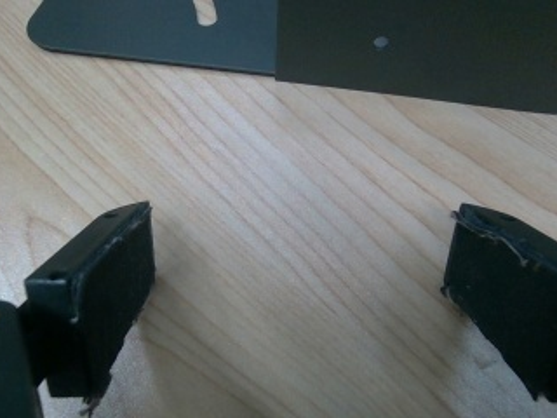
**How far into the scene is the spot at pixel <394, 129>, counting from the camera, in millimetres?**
128 mm

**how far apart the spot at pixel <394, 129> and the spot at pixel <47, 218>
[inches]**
4.4 in

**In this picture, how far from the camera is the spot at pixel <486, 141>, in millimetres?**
126 mm

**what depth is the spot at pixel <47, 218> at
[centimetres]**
10.8 cm

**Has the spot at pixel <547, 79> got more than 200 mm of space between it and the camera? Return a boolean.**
False

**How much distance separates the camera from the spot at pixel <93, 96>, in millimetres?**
130 mm

